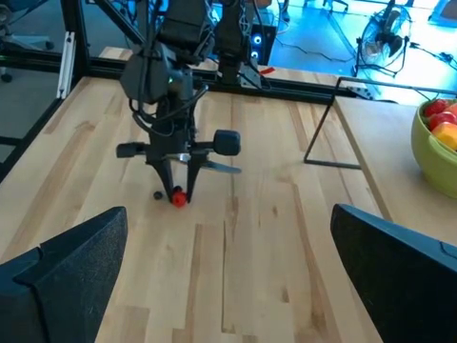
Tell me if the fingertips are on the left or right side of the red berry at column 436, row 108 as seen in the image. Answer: left
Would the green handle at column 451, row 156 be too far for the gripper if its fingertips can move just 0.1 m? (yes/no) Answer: yes
